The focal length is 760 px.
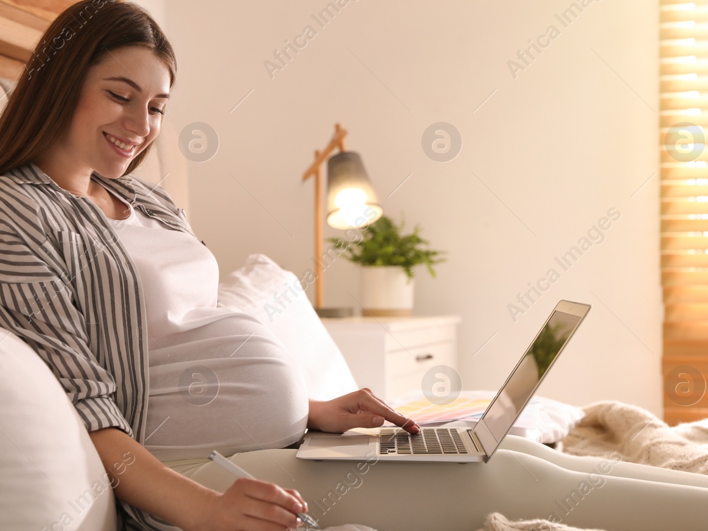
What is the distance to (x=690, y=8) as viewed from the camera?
8.44 feet

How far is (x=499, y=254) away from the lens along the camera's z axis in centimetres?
268

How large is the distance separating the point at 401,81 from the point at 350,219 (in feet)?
2.37

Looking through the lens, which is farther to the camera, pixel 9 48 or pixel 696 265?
pixel 696 265

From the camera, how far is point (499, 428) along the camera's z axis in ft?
3.17

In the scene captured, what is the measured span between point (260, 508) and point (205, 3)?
8.08ft

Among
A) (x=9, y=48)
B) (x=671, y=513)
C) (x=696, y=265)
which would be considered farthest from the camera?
(x=696, y=265)

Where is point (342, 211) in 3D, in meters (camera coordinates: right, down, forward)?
(-0.03, -0.16, 2.27)

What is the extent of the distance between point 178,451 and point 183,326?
17cm

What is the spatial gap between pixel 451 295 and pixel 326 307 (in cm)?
51

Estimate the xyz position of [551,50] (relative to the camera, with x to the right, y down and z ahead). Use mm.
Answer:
(676, -740, 2641)

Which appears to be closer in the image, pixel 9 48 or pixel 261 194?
pixel 9 48

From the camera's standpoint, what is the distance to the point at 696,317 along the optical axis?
8.29ft

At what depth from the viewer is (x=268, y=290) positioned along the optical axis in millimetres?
1477

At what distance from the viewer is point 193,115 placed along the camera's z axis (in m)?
2.84

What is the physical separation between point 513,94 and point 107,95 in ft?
6.18

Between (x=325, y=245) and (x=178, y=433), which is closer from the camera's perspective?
(x=178, y=433)

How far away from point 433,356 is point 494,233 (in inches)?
21.1

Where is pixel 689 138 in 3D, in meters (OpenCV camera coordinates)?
(1.10, -0.42, 2.55)

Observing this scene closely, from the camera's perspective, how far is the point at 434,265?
2.75 m

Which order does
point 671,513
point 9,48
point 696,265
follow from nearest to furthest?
point 671,513 → point 9,48 → point 696,265

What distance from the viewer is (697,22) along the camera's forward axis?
8.44 feet

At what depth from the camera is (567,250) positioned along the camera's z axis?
262 centimetres
